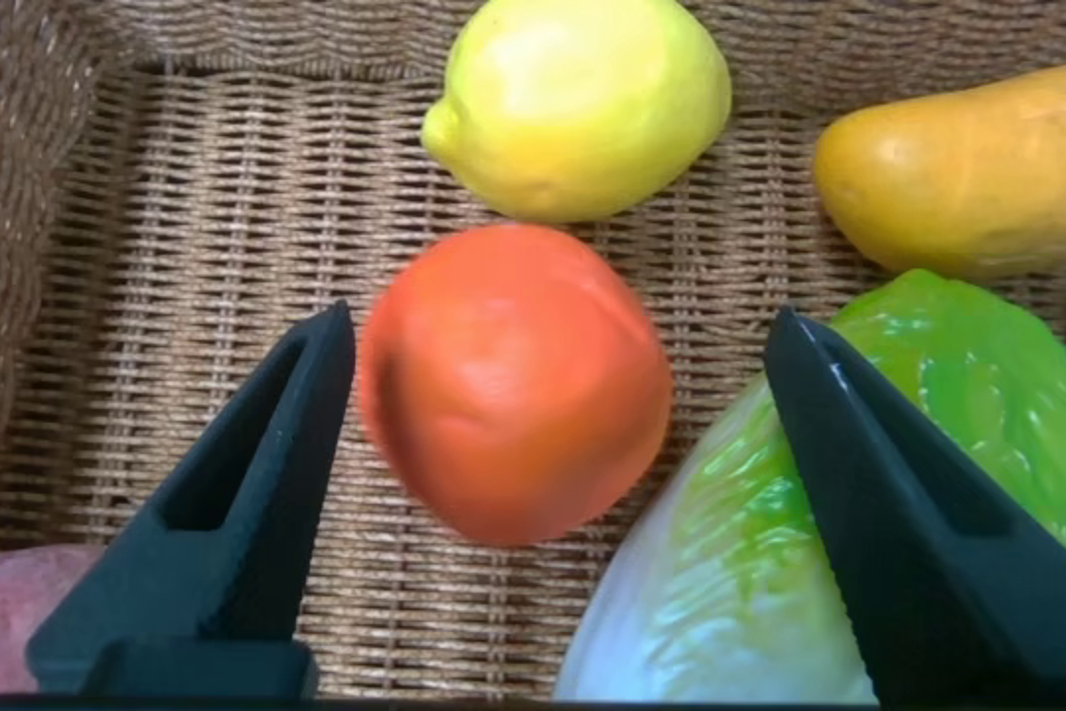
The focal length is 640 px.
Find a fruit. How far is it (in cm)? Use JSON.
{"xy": [579, 111], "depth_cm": 16.0}
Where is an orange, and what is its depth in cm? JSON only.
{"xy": [518, 382], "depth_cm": 12.5}
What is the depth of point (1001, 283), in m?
0.22
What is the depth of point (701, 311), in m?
0.21
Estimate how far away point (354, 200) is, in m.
0.22
